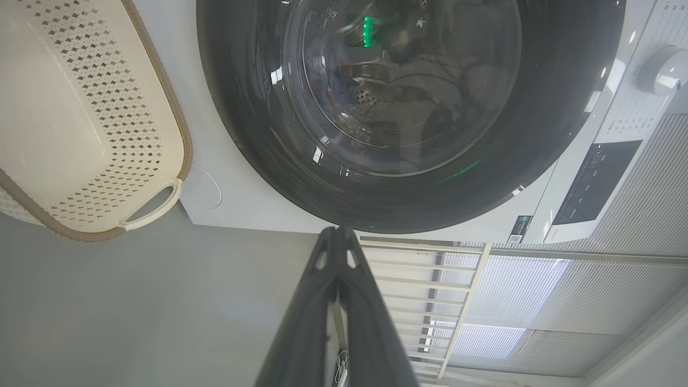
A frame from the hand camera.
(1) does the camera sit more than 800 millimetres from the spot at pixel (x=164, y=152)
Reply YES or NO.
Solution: NO
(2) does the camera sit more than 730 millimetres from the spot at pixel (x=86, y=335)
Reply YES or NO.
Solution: NO
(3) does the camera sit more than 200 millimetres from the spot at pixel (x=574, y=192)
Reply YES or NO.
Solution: YES
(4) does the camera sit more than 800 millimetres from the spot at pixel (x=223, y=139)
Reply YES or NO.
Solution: NO
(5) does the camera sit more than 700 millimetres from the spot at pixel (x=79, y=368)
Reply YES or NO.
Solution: NO
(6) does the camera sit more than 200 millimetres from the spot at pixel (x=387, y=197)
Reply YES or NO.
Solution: YES
